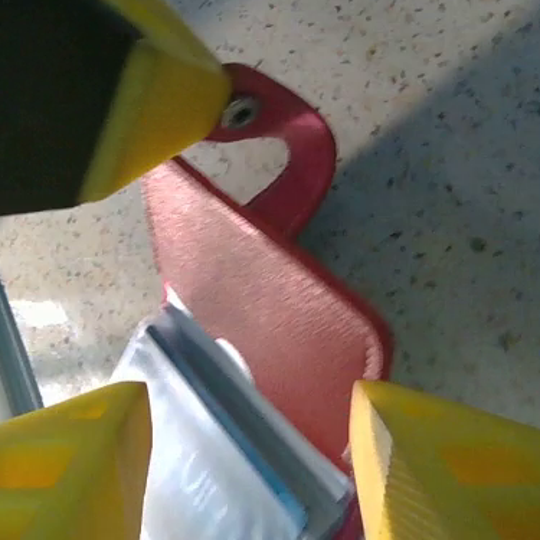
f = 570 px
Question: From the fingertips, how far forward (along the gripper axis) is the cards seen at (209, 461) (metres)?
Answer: The cards seen at (209, 461) is 0.053 metres ahead.

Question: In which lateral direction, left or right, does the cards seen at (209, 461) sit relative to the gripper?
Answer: Going by the photo, left.

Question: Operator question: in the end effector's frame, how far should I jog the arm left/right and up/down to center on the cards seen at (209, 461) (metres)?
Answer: Go 0.012 metres to the left and 0.079 metres down.

